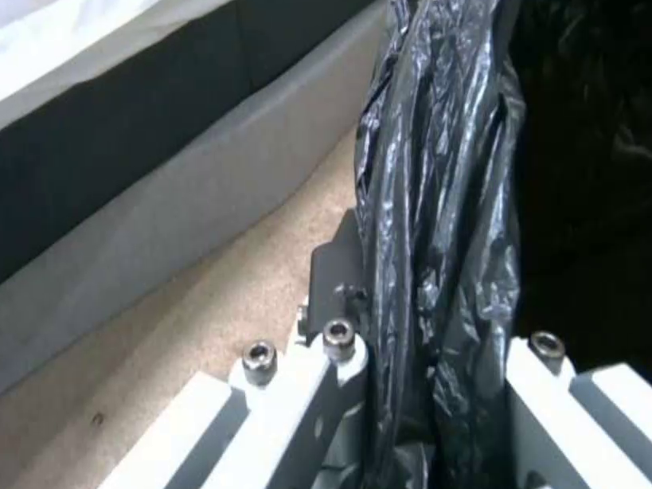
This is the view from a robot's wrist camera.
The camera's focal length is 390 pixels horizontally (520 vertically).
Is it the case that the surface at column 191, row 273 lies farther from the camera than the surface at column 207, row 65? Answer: yes
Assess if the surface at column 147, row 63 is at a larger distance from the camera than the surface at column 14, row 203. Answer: yes
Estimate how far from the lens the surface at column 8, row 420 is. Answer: about 20.6 inches
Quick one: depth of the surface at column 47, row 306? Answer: about 21.1 inches
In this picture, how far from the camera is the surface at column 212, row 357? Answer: about 21.5 inches
